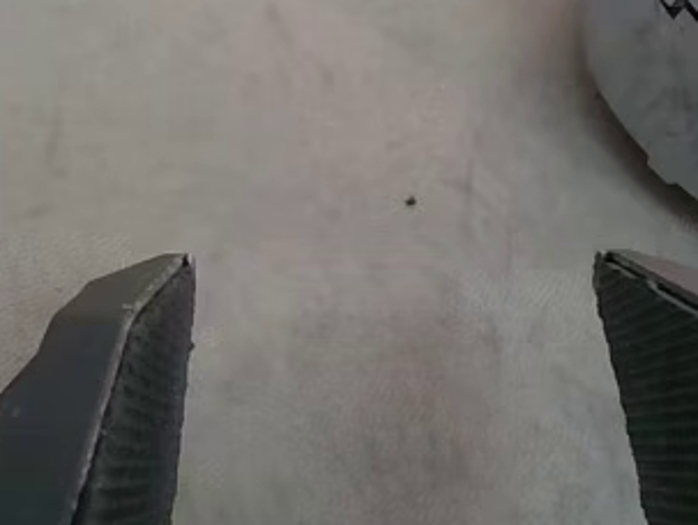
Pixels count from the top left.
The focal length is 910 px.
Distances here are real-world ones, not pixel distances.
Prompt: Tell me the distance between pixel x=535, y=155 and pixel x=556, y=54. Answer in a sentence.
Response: A string stretched from pixel x=535, y=155 to pixel x=556, y=54 would measure 1.0 in.

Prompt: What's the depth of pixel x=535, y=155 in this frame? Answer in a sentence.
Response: In this image, the depth of pixel x=535, y=155 is roughly 5.9 in.

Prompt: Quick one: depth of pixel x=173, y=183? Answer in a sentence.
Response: The camera is separated from pixel x=173, y=183 by 5.1 in.

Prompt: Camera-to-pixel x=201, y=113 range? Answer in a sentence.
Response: The depth of pixel x=201, y=113 is 5.4 in.

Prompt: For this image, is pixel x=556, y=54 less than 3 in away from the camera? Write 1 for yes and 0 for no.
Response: 0

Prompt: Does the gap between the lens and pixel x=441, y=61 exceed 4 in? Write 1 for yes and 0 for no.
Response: 1

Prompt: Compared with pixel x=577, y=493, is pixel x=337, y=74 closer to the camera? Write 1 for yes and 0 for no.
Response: 0

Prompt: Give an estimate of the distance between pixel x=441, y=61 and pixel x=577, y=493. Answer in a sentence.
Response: A straight line from pixel x=441, y=61 to pixel x=577, y=493 would be 3.0 in long.

